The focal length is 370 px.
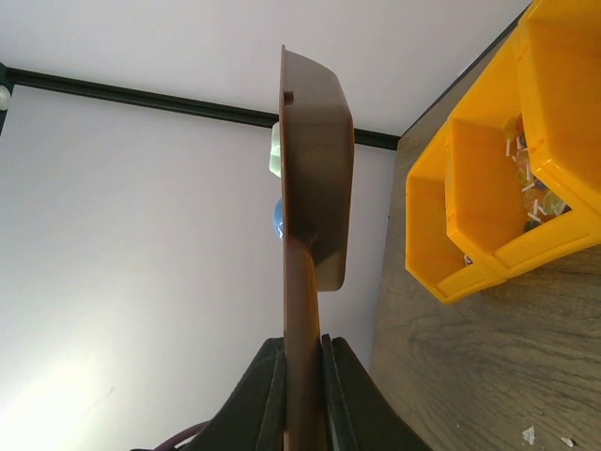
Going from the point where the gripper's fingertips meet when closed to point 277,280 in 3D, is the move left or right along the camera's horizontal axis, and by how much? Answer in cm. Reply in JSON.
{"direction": "left", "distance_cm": 5.1}

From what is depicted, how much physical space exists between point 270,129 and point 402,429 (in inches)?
35.47

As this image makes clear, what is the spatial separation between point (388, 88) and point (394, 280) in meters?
0.373

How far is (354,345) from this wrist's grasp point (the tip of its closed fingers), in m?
0.814

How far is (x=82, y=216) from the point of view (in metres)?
0.846

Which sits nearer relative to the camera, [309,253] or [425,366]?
[309,253]

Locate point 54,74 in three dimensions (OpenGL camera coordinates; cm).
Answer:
(-57.9, 35.8, -86.0)

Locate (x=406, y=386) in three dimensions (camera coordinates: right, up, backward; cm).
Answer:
(17.5, -26.3, -59.3)

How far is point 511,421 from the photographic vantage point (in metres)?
0.343

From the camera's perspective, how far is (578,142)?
241mm

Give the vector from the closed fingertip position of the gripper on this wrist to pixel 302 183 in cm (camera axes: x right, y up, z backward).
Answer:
(0.0, 4.7, -1.7)

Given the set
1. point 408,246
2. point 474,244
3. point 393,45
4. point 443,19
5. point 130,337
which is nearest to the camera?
point 474,244

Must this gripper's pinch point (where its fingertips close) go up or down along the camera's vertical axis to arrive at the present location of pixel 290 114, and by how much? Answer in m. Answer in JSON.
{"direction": "up", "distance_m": 0.067}

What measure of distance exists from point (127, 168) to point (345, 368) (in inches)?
35.95

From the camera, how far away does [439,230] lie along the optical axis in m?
0.476

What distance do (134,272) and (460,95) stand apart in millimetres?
754

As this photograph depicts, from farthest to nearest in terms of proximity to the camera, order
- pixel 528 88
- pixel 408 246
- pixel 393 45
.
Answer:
pixel 393 45 → pixel 408 246 → pixel 528 88

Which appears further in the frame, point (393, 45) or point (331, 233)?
point (393, 45)

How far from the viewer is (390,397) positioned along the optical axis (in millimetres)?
655

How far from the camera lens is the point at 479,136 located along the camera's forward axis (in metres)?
0.388

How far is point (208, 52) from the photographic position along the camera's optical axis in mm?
672

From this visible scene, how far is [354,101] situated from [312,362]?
750mm

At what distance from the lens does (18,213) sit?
83.5 cm

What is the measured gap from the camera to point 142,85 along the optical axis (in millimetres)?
847

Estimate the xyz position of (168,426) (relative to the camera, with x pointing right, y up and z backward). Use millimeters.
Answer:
(-290, -446, -808)

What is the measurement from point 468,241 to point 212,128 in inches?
28.03
